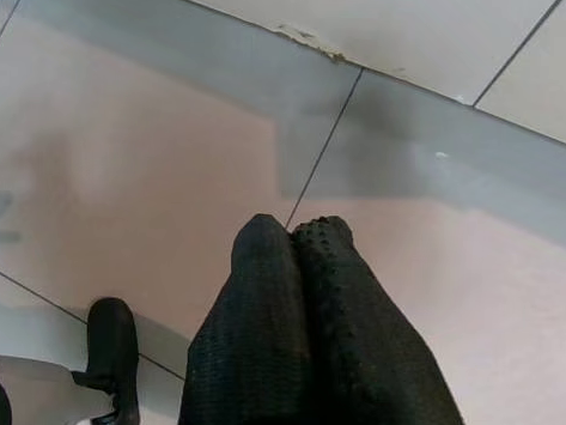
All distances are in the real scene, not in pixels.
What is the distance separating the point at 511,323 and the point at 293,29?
18.31 inches

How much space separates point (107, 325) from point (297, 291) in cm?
64.8

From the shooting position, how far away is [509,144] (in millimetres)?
645

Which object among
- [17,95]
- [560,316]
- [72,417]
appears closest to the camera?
[72,417]

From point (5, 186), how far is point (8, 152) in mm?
54

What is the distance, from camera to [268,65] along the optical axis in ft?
2.297

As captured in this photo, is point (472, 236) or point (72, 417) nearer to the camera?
point (72, 417)

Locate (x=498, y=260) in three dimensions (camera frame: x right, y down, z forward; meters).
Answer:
(0.279, 0.062, 0.634)

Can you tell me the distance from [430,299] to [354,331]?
612 mm

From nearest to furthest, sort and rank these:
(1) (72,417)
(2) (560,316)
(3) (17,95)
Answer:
(1) (72,417) → (2) (560,316) → (3) (17,95)

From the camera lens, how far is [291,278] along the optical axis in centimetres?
7.0

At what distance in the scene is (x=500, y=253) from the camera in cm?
63.5

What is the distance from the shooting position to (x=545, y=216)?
63.3 cm

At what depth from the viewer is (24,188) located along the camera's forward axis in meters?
0.728

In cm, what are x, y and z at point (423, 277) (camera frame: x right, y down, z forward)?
(18.3, 8.5, 64.1)

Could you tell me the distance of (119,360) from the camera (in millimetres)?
632

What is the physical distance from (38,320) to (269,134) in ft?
1.430

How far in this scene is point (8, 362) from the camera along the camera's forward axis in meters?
0.414

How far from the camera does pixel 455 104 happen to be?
657 millimetres

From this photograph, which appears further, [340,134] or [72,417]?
[340,134]

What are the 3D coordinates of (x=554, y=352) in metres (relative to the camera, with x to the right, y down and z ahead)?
(0.340, 0.175, 0.616)

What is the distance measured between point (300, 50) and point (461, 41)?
0.277m

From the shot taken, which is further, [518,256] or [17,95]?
[17,95]
